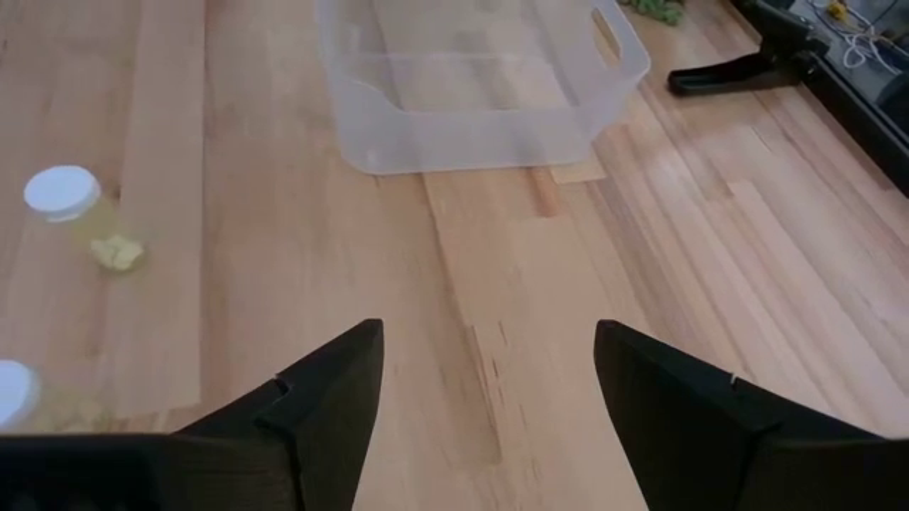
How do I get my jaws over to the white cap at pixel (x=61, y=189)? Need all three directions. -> 18.6 centimetres left, 1.3 centimetres up, 10.7 centimetres forward
